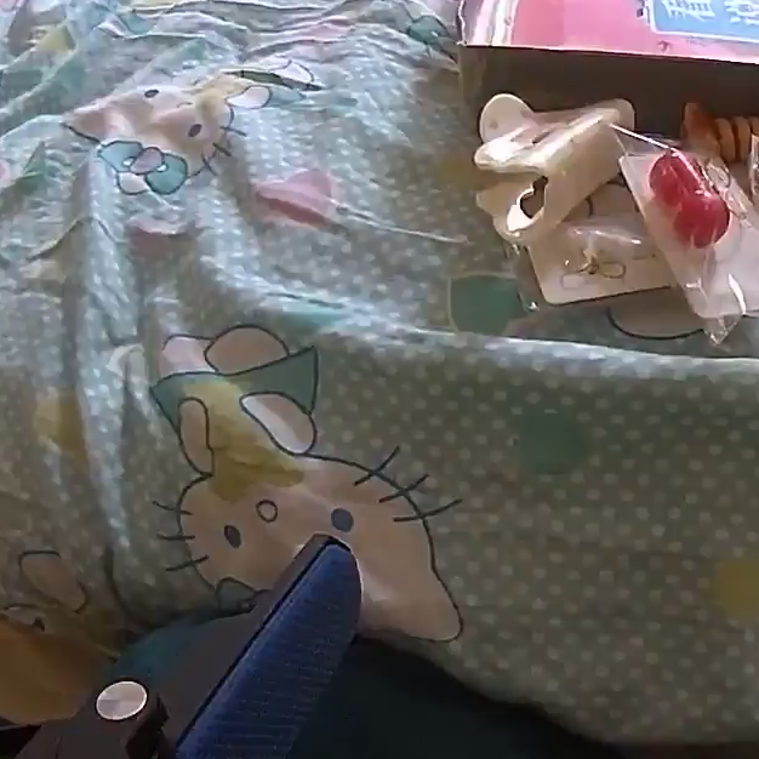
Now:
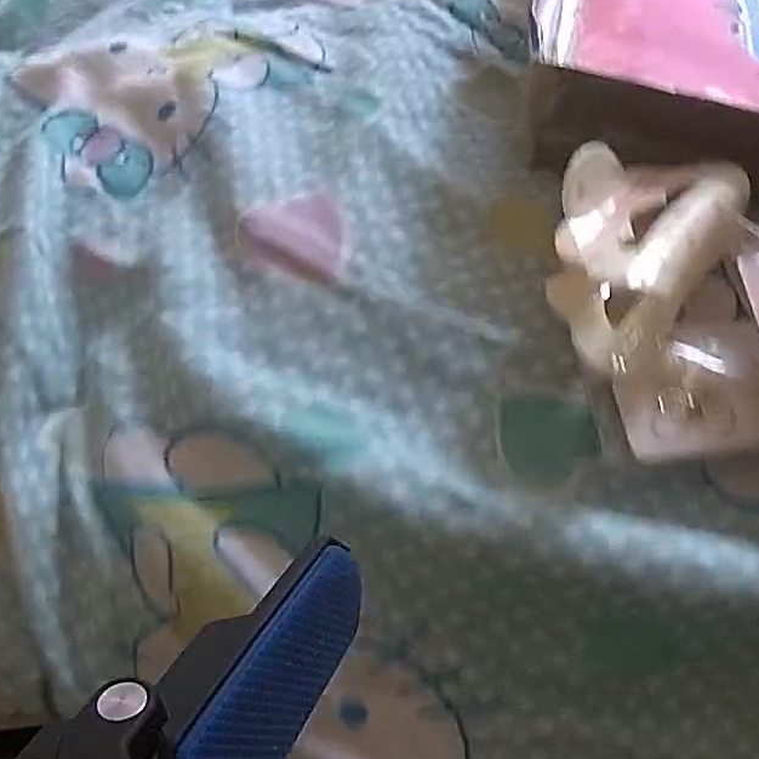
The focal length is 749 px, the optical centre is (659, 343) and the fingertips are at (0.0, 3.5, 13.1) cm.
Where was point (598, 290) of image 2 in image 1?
[516, 196]
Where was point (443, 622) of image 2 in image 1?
[410, 441]
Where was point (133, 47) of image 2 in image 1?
[163, 91]
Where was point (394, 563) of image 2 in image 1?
[371, 398]
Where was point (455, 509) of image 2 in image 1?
[410, 343]
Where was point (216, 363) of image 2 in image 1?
[242, 281]
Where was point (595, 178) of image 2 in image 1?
[505, 116]
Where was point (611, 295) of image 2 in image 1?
[526, 198]
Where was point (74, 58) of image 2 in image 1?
[116, 104]
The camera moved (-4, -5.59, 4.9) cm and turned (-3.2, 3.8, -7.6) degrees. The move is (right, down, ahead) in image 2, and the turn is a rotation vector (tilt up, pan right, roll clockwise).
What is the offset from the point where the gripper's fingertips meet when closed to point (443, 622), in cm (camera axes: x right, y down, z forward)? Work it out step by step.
Match in image 1: (410, 441)
Lens distortion: too large to triangulate
Estimated depth ≈ 15.2 cm
Right of the camera ≈ -4.8 cm
Down from the camera ≈ 6.2 cm
Offset = (right, down, depth) − fingertips = (-4.8, 6.2, 15.2) − (0.0, 3.5, 13.1) = (-4.8, 2.7, 2.1) cm
Between the fingers? no
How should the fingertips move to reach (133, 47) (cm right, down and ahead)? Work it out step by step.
Match in image 1: (163, 91)
Lens distortion: too large to triangulate
Estimated depth ≈ 20.5 cm
Right of the camera ≈ -19.0 cm
Down from the camera ≈ -10.6 cm
Offset = (right, down, depth) − fingertips = (-19.0, -10.6, 20.5) − (0.0, 3.5, 13.1) = (-19.0, -14.1, 7.4) cm
Between the fingers? no
